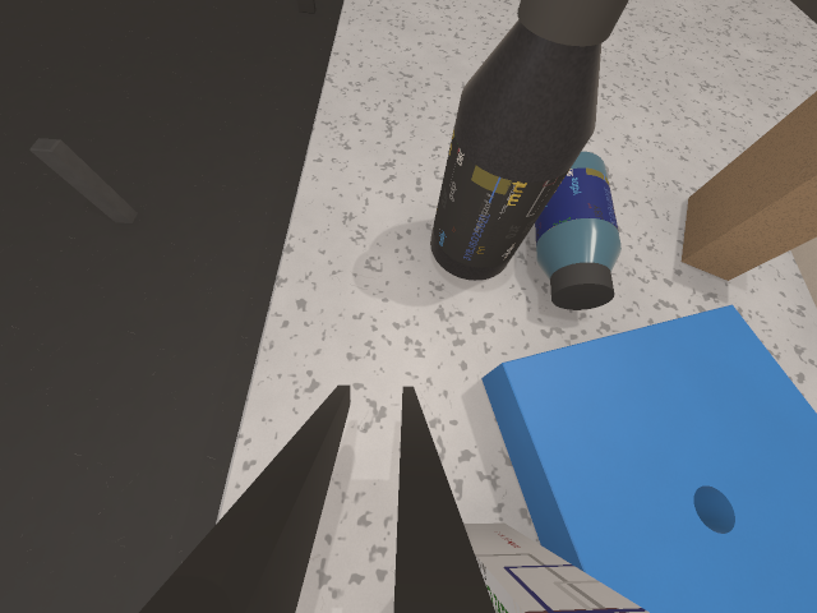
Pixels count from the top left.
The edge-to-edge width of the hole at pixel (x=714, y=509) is 15 mm.
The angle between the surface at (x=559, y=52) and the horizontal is 61°.
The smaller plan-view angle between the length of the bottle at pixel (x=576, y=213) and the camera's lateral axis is 82°.
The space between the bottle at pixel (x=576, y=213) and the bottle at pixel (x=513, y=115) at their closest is 9 mm.
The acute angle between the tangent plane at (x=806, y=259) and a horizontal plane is 90°.
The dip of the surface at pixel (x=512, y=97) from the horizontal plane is 61°.
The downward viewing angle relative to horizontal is 64°.
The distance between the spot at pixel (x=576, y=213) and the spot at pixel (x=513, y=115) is 84 mm.
